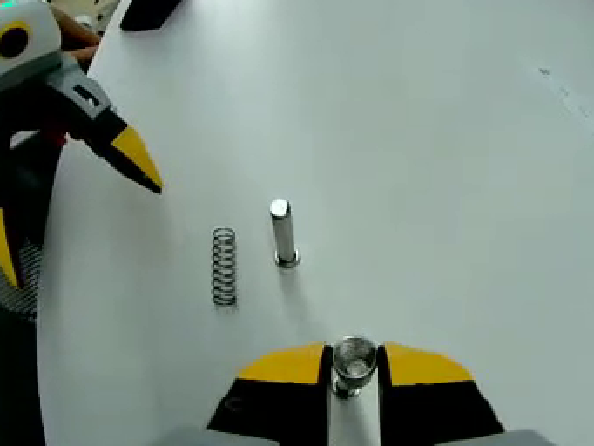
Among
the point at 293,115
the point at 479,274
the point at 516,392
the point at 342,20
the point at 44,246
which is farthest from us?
the point at 342,20

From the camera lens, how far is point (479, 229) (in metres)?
0.254

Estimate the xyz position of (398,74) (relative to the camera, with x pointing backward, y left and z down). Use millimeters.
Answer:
(-366, -108, -162)

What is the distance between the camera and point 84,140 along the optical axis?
0.235 m

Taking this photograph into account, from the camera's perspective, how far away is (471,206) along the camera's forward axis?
0.875 ft

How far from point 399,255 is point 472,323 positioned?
0.228 ft

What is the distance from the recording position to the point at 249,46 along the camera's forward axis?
40.6 cm

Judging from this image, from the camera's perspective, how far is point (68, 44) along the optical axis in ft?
2.376

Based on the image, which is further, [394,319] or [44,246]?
[44,246]

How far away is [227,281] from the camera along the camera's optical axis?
0.774ft

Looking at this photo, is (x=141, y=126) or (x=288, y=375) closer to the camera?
(x=288, y=375)

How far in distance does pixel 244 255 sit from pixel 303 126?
0.136 meters

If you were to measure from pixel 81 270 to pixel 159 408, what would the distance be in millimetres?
120

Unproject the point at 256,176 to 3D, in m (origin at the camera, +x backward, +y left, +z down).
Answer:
(-0.291, 0.032, -0.036)

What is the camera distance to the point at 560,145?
300mm

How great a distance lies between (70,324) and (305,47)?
374 millimetres

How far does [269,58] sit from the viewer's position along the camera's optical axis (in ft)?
1.273

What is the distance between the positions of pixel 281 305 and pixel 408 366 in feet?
0.482

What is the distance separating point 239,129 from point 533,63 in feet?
1.306

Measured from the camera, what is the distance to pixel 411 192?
0.907 feet

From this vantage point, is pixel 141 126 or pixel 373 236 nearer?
pixel 373 236

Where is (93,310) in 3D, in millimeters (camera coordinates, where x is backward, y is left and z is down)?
(-230, 147, 66)

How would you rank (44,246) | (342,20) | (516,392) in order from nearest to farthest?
(516,392), (44,246), (342,20)
